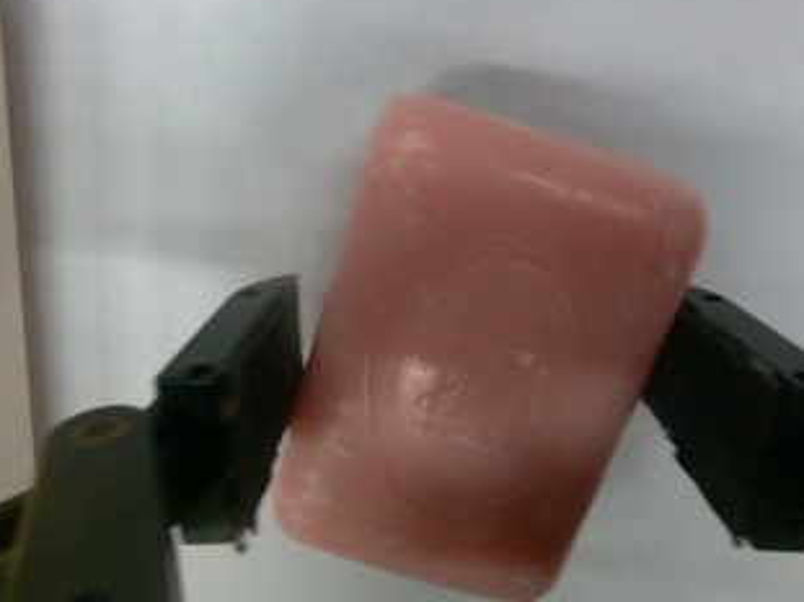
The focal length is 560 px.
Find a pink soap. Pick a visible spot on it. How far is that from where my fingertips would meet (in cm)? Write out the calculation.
Where the fingertips would meet: pixel (459, 324), depth ≈ 11.2 cm
Pink soap: pixel (523, 244), depth ≈ 8.1 cm
Forward = object depth − fingertip depth = 8.1 − 11.2 = -3.1 cm
Right of the fingertips ≈ 0.7 cm
Down from the fingertips ≈ -1.3 cm
Total distance = √(forward² + right² + down²) = √((-3.1)² + 0.7² + (-1.3)²) = 3.4 cm
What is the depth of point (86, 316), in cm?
11.6
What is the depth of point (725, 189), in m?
0.11
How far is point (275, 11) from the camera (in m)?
0.10
